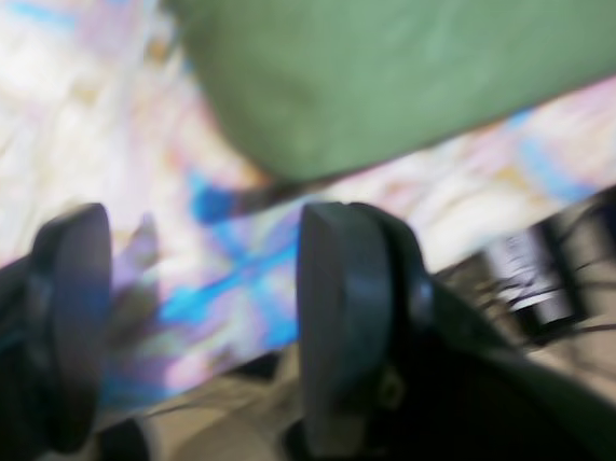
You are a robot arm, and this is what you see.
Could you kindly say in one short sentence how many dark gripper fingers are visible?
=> There are two dark gripper fingers visible.
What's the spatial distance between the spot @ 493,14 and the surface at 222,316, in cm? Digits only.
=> 10.1
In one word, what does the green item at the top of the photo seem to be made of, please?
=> Fabric
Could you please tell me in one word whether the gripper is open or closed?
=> Open
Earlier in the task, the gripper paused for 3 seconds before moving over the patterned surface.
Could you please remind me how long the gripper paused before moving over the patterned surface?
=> 3 seconds
